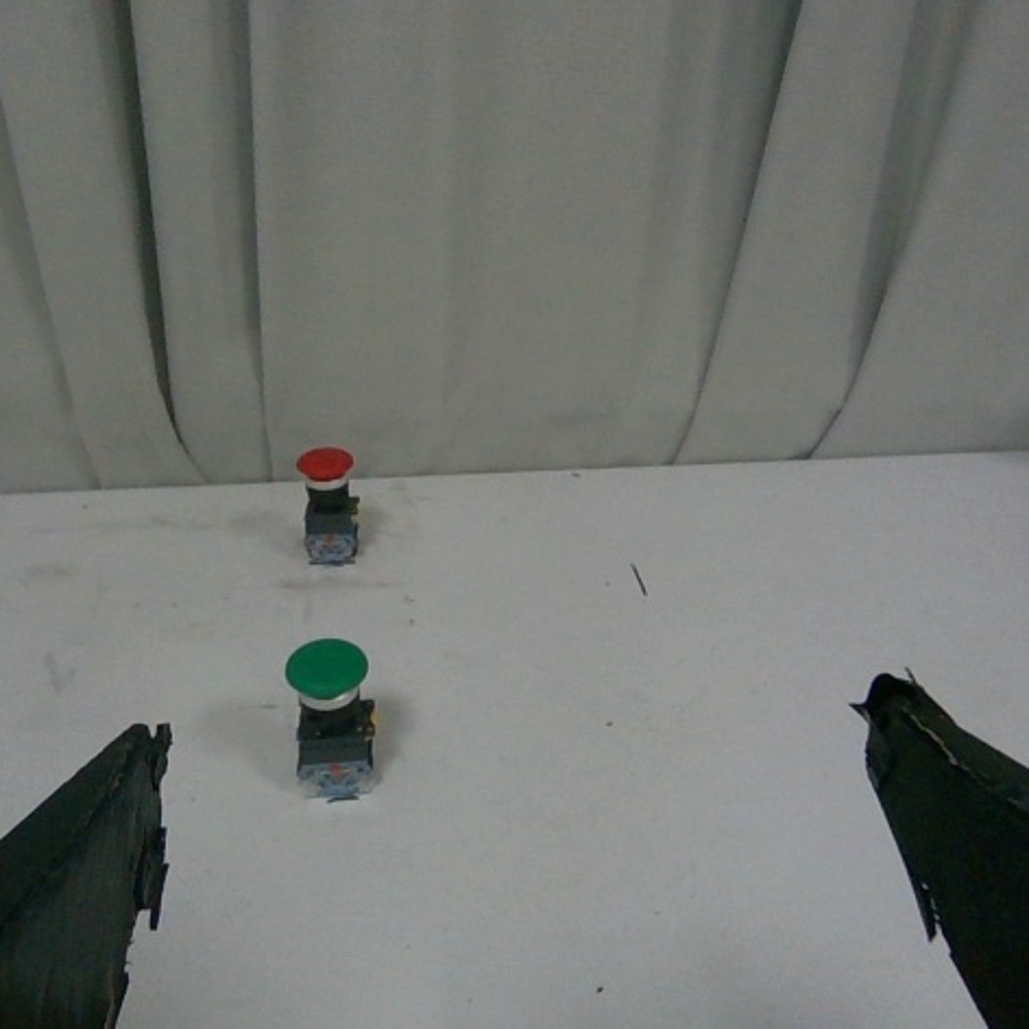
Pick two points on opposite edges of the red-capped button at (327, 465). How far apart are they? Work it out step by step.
Actual size ≈ 3.6 cm
Edges: (297, 465), (352, 465)
Size in pixels = 352 - 297 = 55 px
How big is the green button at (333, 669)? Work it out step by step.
Actual size ≈ 3.7 cm
Edges: (286, 669), (367, 669)
Size in pixels = 367 - 286 = 81 px
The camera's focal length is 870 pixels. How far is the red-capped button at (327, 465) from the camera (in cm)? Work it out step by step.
Depth = focal length × actual size / size in pixels = 870 × 3.6 / 55 = 56.9 cm
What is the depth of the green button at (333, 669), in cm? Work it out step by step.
Depth = focal length × actual size / size in pixels = 870 × 3.7 / 81 = 39.7 cm
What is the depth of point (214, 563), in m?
0.61
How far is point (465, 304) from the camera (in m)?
0.62
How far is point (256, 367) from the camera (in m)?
0.64
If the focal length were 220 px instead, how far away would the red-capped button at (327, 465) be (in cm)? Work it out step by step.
Depth = focal length × actual size / size in pixels = 220 × 3.6 / 55 = 14.4 cm
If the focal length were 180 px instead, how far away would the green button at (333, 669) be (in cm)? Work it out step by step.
Depth = focal length × actual size / size in pixels = 180 × 3.7 / 81 = 8.2 cm
